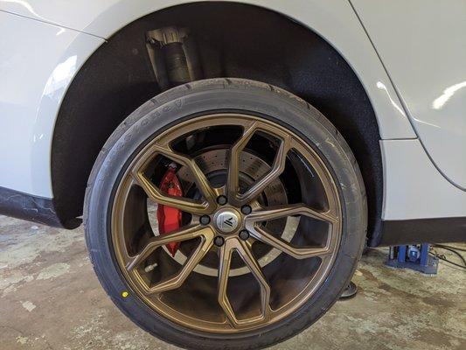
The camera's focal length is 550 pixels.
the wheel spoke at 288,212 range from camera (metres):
1.28
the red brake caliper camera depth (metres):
1.43
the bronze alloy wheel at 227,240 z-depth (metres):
1.31
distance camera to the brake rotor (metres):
1.48
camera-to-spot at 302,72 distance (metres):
1.39
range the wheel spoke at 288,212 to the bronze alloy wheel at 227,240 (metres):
0.16
